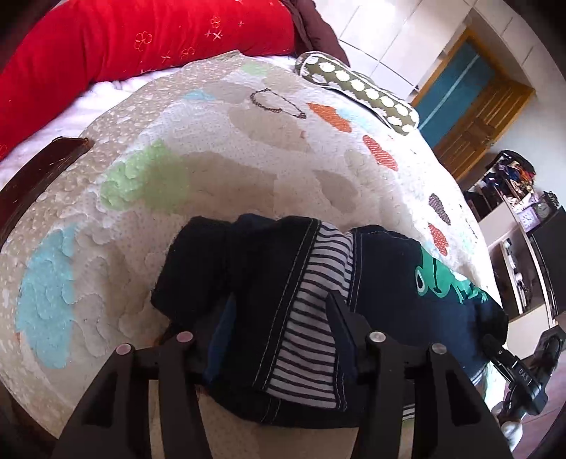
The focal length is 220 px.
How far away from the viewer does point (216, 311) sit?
0.090m

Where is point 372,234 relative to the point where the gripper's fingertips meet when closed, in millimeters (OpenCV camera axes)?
(73, -38, 32)

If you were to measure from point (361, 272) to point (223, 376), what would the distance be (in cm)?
10.6

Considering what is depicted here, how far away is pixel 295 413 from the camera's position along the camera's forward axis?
0.086 metres

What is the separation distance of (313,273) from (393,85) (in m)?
2.195

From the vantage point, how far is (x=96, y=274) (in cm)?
9.4

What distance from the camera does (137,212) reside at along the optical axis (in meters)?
0.128

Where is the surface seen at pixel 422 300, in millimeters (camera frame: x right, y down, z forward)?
(123, 55, 155)

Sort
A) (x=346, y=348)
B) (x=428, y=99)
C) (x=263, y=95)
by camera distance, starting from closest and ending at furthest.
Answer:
(x=346, y=348) → (x=263, y=95) → (x=428, y=99)

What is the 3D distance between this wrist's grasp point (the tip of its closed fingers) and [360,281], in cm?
5.3

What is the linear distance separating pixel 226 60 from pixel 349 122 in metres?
0.321

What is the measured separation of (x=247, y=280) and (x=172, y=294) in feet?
0.131

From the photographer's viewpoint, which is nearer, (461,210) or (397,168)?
(397,168)

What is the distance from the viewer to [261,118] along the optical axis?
255 mm

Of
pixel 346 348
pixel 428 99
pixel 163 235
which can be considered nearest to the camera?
pixel 346 348

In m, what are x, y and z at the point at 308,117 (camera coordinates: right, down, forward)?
(0.045, -0.199, 0.315)

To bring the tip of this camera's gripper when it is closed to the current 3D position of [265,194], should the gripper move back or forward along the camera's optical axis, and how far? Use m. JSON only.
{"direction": "forward", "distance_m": 0.053}

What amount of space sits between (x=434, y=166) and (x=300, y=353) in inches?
26.29

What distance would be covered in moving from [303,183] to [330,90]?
492 mm

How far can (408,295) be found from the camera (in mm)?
149

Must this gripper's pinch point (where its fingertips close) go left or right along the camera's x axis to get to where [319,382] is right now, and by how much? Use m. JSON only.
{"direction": "right", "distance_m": 0.020}

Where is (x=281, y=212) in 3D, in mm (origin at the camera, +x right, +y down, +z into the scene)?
(1, -21, 179)

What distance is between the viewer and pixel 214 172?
17.4 cm

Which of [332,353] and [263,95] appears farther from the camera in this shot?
[263,95]

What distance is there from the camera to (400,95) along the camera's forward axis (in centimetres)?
150.1

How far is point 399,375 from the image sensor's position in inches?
1.99

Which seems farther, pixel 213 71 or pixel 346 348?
pixel 213 71
